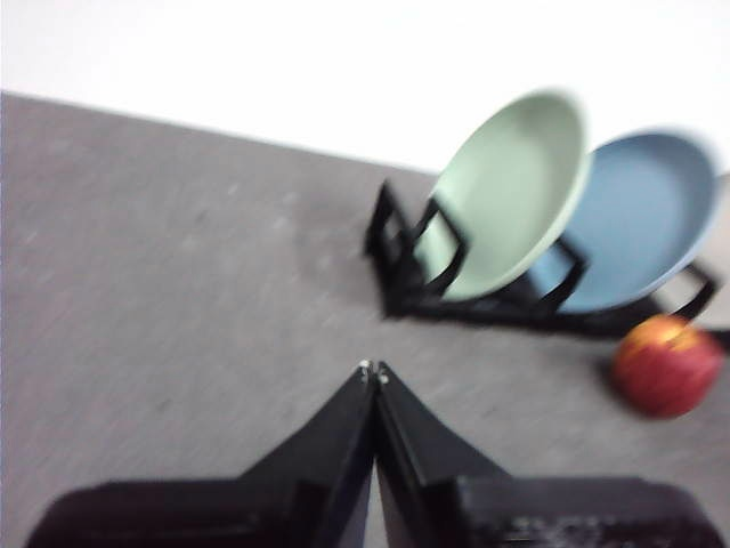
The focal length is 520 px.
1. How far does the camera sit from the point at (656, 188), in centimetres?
49.1 cm
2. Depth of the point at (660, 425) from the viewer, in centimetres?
41.3 cm
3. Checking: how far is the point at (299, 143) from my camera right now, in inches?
30.0 in
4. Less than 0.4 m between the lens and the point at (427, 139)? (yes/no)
No
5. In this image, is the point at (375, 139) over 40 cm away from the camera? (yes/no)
Yes
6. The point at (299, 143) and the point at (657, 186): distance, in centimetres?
47.7 cm
